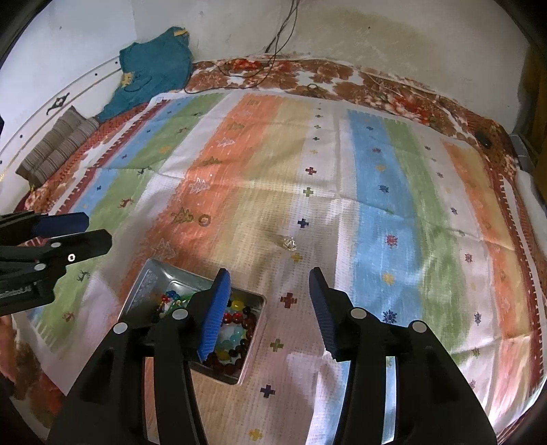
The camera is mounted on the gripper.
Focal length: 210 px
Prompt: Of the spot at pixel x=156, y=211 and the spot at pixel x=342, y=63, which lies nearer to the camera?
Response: The spot at pixel x=156, y=211 sits closer.

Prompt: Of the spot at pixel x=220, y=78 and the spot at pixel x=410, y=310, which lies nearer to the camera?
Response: The spot at pixel x=410, y=310 sits closer.

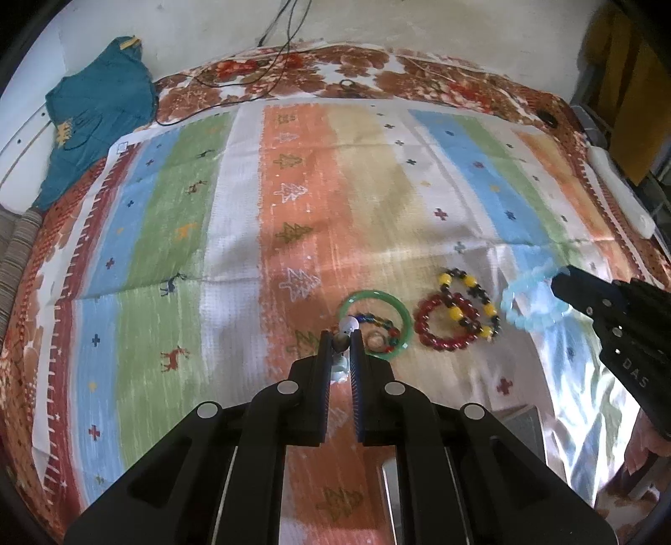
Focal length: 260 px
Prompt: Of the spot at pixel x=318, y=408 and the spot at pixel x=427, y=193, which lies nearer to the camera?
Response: The spot at pixel x=318, y=408 sits closer.

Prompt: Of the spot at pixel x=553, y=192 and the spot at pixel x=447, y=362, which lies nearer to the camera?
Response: The spot at pixel x=447, y=362 sits closer.

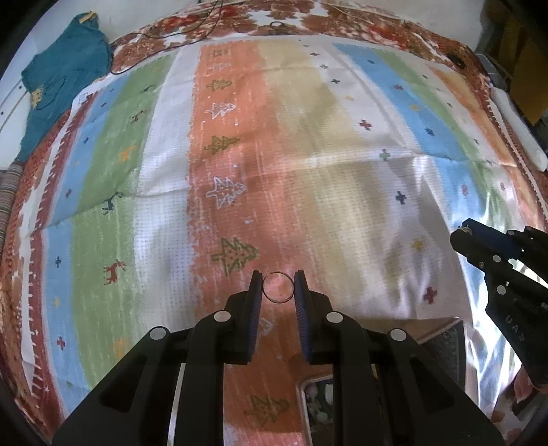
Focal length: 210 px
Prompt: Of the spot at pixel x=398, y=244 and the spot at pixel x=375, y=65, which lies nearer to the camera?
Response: The spot at pixel x=398, y=244 sits closer.

